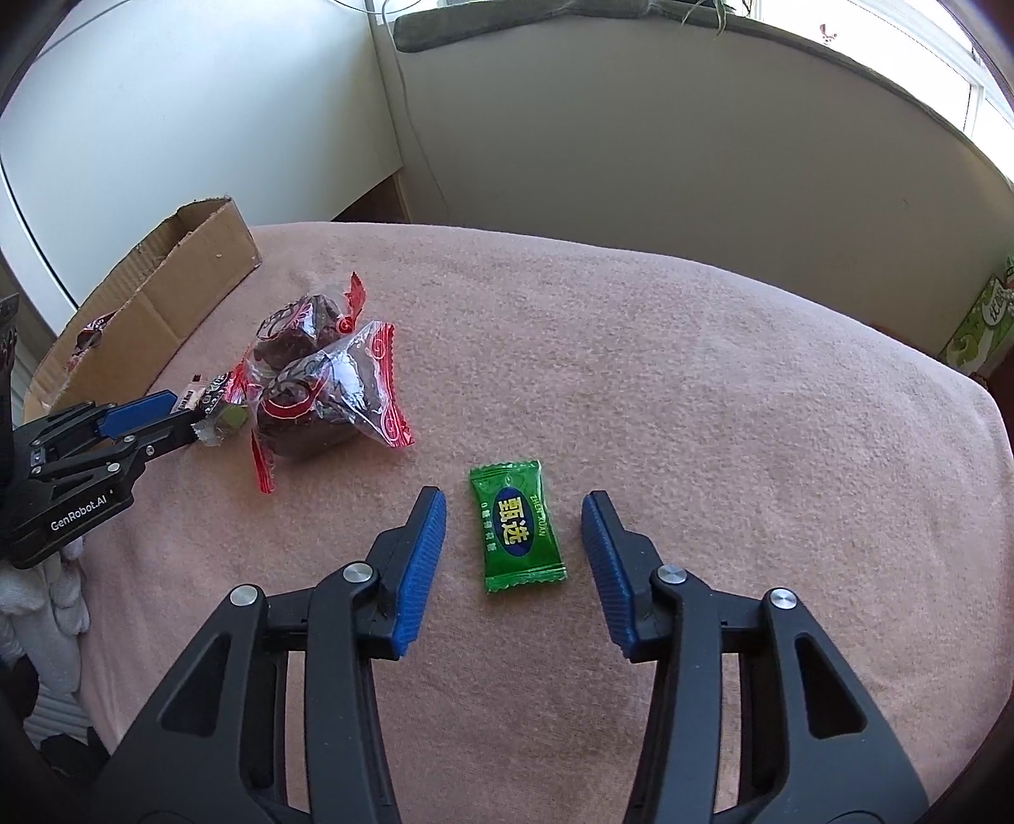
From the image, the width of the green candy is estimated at 2.2 centimeters.
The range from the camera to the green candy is 11.6 centimeters.
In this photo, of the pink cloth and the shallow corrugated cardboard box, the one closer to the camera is the pink cloth.
